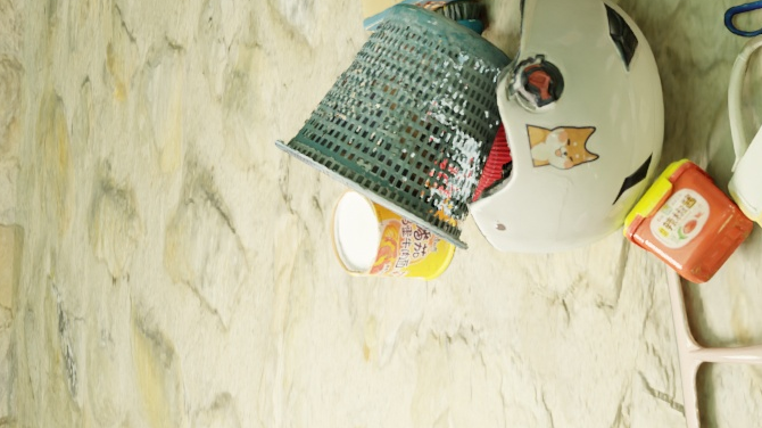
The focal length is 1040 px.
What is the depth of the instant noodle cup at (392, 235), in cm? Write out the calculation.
Opposite edges: (333, 209), (446, 270)
Actual size ≈ 15.9 cm
Size in pixels = √((446 − 333)² + (270 − 209)²) = 128 px
Distance from the camera = focal length × actual size / size in pixels = 1040 × 15.9 / 128 = 129.2 cm
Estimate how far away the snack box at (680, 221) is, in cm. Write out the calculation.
Opposite edges: (648, 187), (729, 256)
Actual size ≈ 9.6 cm
Size in pixels = √((729 − 648)² + (256 − 187)²) = 106 px
Distance from the camera = focal length × actual size / size in pixels = 1040 × 9.6 / 106 = 94.2 cm
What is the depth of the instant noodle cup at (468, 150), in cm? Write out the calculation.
Opposite edges: (463, 59), (454, 221)
Actual size ≈ 18.7 cm
Size in pixels = √((463 − 454)² + (221 − 59)²) = 162 px
Distance from the camera = focal length × actual size / size in pixels = 1040 × 18.7 / 162 = 120.0 cm
